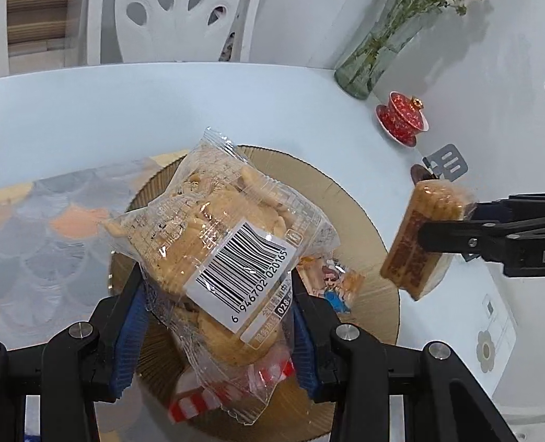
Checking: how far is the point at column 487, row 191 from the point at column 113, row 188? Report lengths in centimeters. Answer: About 70.3 cm.
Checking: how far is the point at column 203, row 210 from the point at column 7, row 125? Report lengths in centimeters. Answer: About 34.2 cm.
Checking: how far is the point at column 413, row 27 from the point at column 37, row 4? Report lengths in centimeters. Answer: About 159.2 cm.
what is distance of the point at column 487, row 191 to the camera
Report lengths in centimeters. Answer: About 58.8 cm.
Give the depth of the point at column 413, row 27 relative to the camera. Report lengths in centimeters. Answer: About 53.1 cm.
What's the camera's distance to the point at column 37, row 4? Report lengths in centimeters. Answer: About 95.1 cm.
